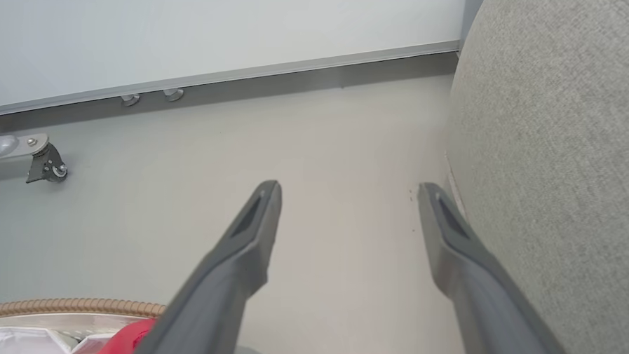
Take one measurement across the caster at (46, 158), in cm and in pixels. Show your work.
Physical span: about 5.9 cm
Opposite edges: (46, 144), (47, 179)
Apparent span = sqrt((47 - 46)^2 + (179 - 144)^2) = 35 px
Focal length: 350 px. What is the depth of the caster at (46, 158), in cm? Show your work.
Depth = focal length * physical span / apparent span = 350 * 5.9 / 35 = 59.0 cm
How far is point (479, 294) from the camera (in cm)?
7.1
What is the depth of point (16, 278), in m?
0.49
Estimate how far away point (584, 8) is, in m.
0.17
